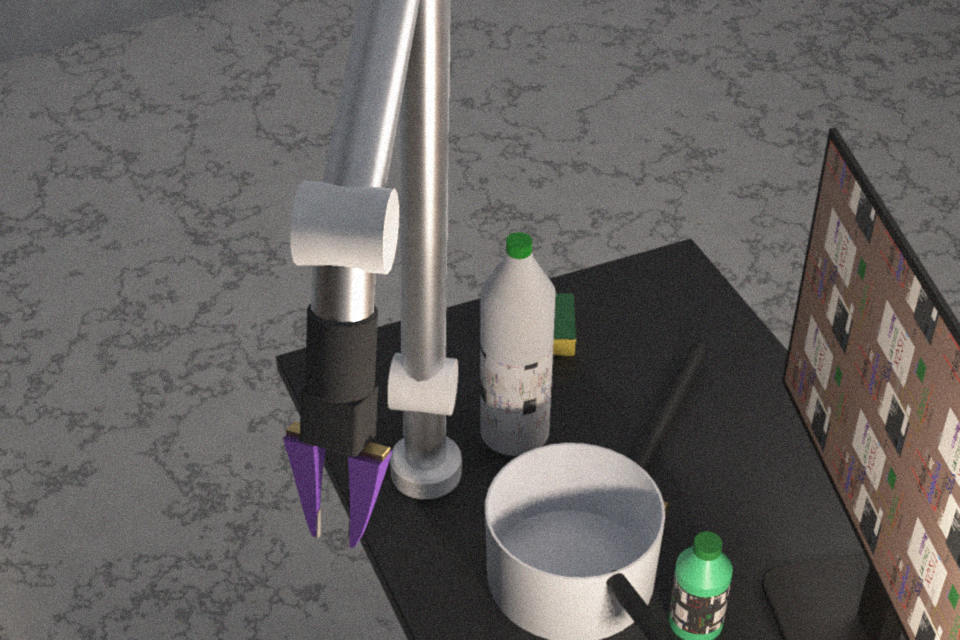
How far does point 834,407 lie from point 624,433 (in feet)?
1.10

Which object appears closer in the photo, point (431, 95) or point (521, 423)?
point (431, 95)

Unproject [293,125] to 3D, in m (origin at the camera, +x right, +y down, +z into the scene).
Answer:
(-0.466, -0.486, 3.777)

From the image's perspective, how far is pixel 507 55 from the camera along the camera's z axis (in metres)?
4.02

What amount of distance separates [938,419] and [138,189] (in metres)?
2.53

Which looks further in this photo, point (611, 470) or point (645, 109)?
point (645, 109)

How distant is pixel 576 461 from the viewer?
1772 millimetres

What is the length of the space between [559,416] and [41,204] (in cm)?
198.4

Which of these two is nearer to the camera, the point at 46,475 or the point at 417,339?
the point at 417,339

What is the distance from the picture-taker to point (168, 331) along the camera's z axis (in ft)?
10.52

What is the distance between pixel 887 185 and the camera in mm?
3594

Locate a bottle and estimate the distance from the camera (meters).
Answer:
(700,589), 1.627 meters

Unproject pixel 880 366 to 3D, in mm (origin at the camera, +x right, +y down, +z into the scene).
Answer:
(405, 47, 1529)

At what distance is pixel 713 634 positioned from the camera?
1686mm

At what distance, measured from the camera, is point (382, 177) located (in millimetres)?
1192

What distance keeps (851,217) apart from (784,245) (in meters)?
1.90

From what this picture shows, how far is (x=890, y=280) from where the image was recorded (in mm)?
1478

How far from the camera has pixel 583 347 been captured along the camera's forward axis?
6.724 feet
